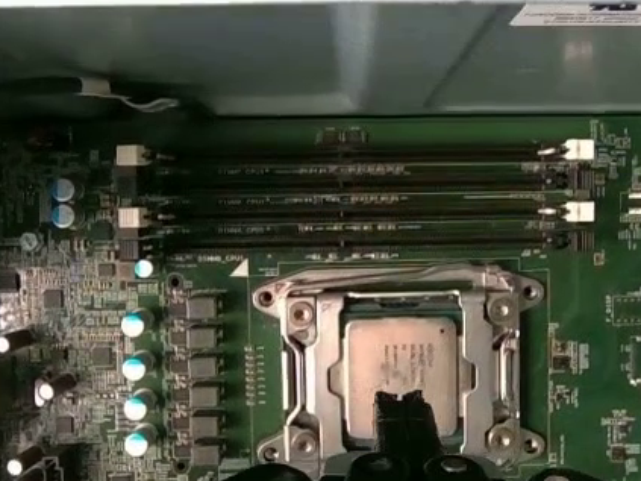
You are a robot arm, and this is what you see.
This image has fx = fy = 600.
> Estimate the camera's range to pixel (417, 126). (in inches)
8 inches
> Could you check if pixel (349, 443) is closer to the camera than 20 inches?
yes
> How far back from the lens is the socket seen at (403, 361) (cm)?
21 centimetres
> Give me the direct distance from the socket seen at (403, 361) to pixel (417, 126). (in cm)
8 centimetres
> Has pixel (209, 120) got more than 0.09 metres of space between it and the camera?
yes
